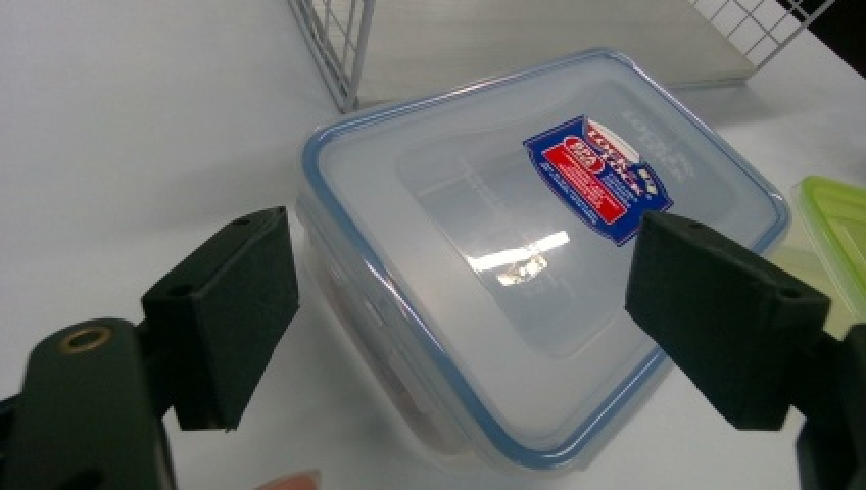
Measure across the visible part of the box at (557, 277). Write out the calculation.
Physical span ≈ 12.5 cm
Opposite edges: (368, 112), (660, 367)
Span in the image = √((660 − 368)² + (367 − 112)²) = 388 px
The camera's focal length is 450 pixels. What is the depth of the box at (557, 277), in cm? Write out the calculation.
Depth = focal length × physical span / span in the image = 450 × 12.5 / 388 = 14.5 cm
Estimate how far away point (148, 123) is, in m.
0.200
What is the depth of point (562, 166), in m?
0.167
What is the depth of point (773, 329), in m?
0.072
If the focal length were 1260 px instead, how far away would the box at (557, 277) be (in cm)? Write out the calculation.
Depth = focal length × physical span / span in the image = 1260 × 12.5 / 388 = 40.6 cm
